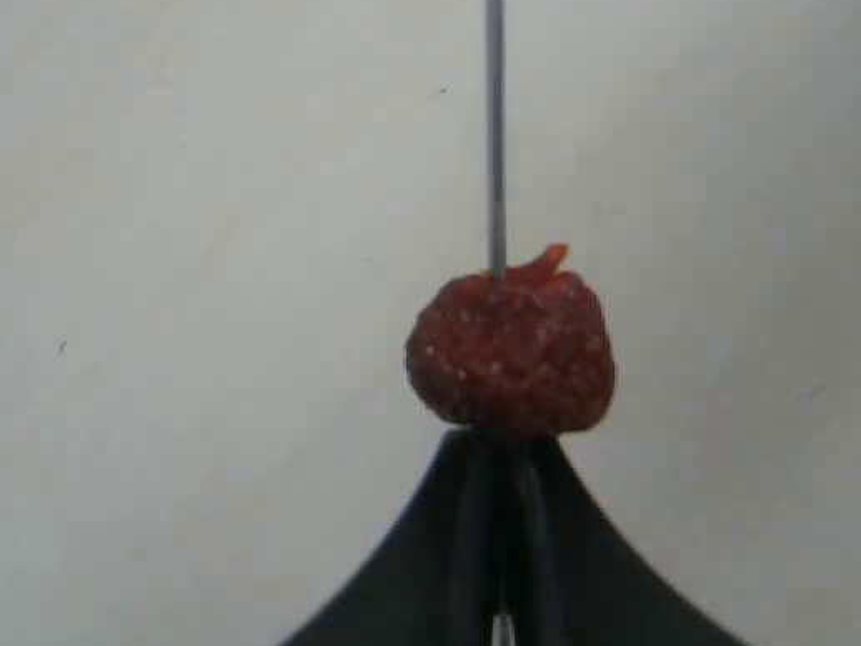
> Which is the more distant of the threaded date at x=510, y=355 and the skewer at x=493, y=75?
The skewer, I'd say.
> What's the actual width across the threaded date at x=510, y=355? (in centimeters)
Somewhere near 2.7 centimeters.
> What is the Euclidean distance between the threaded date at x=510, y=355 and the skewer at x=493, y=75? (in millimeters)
I'd say 156 millimeters.
